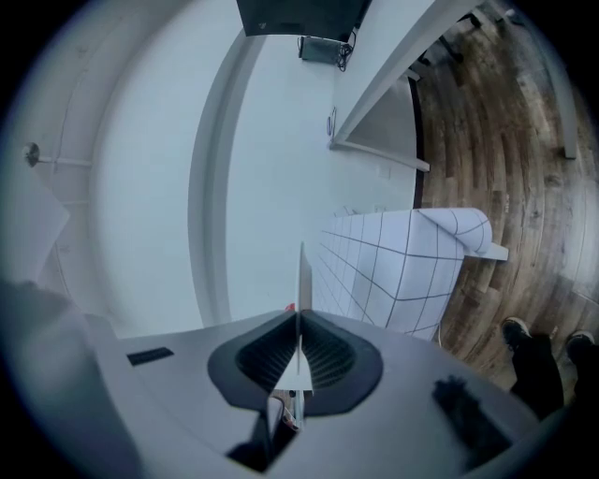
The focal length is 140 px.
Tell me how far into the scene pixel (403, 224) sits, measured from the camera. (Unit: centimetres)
I'd estimate 17.8 cm.
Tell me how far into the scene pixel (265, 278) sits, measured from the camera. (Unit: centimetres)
I'd estimate 83.7 cm.
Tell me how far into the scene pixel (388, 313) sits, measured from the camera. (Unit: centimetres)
I'd estimate 18.0 cm.
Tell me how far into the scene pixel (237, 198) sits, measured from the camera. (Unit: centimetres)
I'd estimate 73.8 cm.
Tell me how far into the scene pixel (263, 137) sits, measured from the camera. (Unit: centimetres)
I'd estimate 68.3 cm.
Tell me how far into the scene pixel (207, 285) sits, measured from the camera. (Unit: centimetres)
I'd estimate 81.4 cm.
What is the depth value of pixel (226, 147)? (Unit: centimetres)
About 67.6 cm from the camera.
